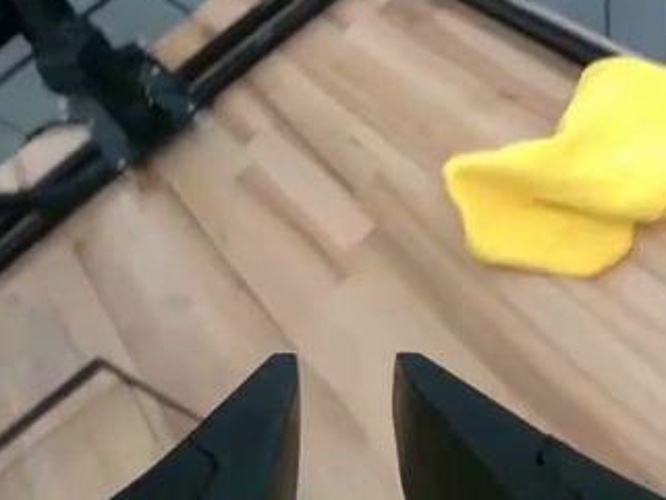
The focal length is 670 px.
- What distance separates the spot at pixel (61,92) from the yellow cloth @ (598,167) in cm? A rough figure will do.
- 57 centimeters.
- closer one? the spot at pixel (445,218) / the spot at pixel (389,426)
- The spot at pixel (389,426).
- Estimate the camera's range to the yellow cloth @ (598,167). [cm] A rough figure will do.
- 56 centimeters.
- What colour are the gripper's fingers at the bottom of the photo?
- Black or dark grey
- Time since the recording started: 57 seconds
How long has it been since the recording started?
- It has been 57 seconds since the recording started.
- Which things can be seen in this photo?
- Cloth, wooden surface, gripper fingers, black rails
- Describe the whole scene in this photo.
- A gripper's two dark fingers point over a wooden surface with a plank pattern. A crumpled yellow cloth lies at the upper right. Black rails run along the edges at the top, with a dark piece of equipment at the upper left.
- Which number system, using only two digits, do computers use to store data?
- Binary
